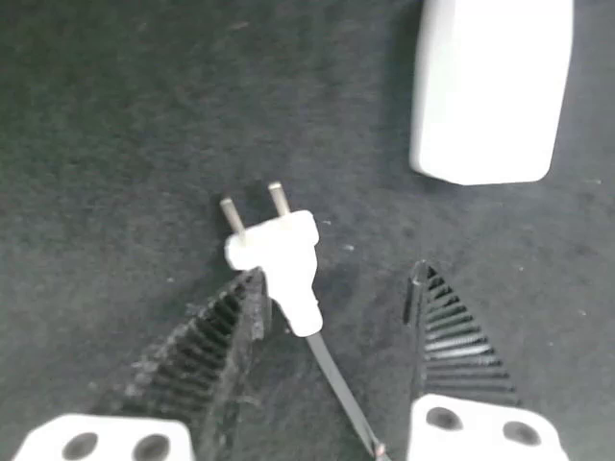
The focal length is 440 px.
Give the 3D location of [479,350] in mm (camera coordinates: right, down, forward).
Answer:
(38, 27, 93)

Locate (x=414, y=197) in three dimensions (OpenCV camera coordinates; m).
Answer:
(0.034, -0.008, 0.132)

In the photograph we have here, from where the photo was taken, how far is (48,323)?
0.110 meters

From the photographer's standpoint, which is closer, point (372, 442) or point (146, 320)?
point (146, 320)

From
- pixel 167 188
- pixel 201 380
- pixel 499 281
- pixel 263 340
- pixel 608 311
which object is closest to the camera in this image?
pixel 201 380

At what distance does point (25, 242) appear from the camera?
101 millimetres

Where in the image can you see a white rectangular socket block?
[490,90]

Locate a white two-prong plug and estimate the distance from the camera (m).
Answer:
(278, 253), 0.116 m

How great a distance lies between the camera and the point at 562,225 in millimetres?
157

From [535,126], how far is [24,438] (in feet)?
0.526

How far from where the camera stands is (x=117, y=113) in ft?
0.322

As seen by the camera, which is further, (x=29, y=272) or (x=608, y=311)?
(x=608, y=311)

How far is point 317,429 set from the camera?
0.506ft

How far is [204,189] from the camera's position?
0.111m

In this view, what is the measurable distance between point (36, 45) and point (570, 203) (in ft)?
0.541

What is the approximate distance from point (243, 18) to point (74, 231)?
0.063m

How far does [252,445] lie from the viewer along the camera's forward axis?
14.7 centimetres

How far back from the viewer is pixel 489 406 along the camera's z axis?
78 mm

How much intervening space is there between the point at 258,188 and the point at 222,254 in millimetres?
21
